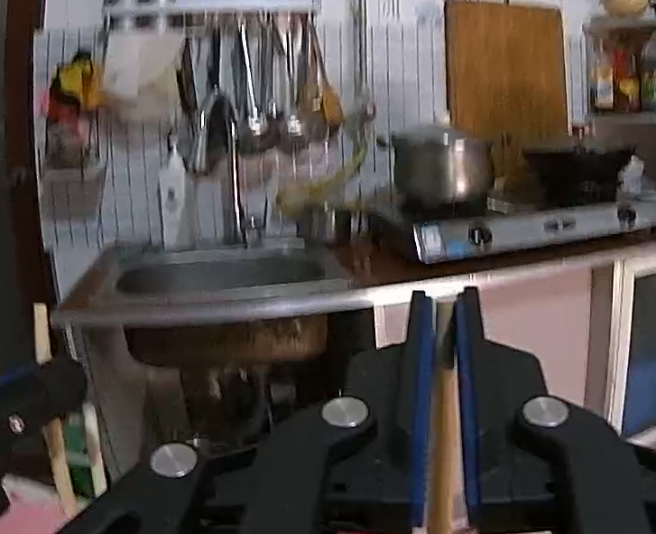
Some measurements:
### What's the depth of the spot at pixel 362,323 in this frame? Measure in m.
1.11 metres.

### The spot at pixel 236,41 — depth? Measure in m.
1.36 metres.

### Can you measure the spot at pixel 254,297 to the spot at pixel 577,252? Measure in m.
0.71 metres.

### How far is the spot at pixel 577,252 from where the picture was taken? Measure in m.
1.17 metres.

